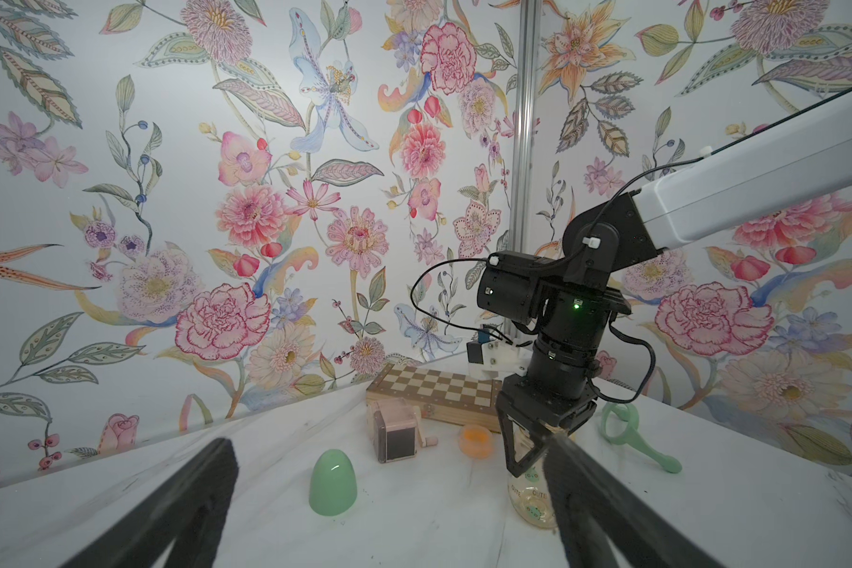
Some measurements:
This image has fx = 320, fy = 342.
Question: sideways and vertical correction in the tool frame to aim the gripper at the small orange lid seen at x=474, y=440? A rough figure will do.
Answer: Right 12cm and down 33cm

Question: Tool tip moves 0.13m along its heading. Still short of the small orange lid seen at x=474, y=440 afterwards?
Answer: Yep

